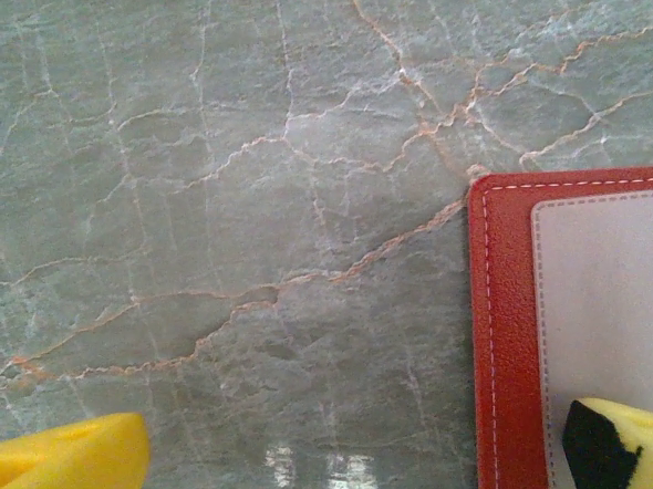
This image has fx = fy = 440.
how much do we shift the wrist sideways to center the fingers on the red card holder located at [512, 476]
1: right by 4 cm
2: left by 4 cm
1
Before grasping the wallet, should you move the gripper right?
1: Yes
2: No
1
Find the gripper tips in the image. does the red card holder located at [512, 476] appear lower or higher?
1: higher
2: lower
2
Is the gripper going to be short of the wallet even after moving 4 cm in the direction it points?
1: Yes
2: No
2
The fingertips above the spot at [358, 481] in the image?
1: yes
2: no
1
